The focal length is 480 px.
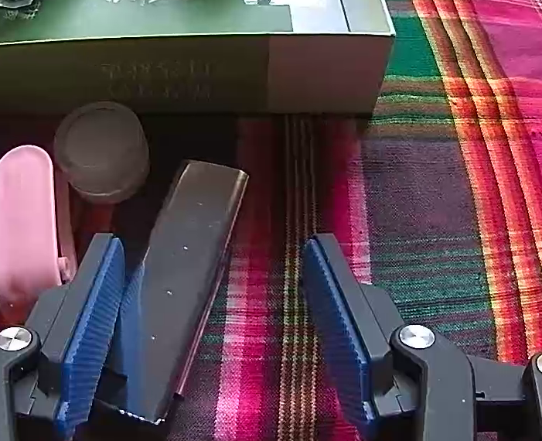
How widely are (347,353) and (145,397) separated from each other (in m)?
0.047

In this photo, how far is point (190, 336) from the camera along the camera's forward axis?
0.112 metres

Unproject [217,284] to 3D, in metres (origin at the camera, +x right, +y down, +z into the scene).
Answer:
(-0.014, 0.017, 0.127)

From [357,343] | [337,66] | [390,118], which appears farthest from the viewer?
[390,118]

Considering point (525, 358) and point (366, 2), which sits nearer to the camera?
point (525, 358)

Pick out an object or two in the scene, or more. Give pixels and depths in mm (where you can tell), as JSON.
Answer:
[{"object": "green box", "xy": [321, 63], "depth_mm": 134}, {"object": "round clear lid", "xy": [100, 148]}, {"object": "dark flat bar", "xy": [185, 264], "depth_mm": 120}, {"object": "pink case", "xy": [23, 220], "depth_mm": 109}]

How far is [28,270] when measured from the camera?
0.105 metres

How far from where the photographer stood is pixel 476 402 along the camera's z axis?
2.94 inches

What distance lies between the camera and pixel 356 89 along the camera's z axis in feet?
0.476

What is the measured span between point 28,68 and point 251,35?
0.229 ft

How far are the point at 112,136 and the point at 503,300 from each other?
12.4 centimetres

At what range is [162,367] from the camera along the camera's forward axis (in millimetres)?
106

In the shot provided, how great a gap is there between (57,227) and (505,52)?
182mm

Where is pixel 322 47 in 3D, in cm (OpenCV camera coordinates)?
(1.5, -4.8, 12.8)

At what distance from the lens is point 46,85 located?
0.134m

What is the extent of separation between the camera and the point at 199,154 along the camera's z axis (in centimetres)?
14.7

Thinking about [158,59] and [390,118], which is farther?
[390,118]

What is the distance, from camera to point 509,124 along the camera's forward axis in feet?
0.517
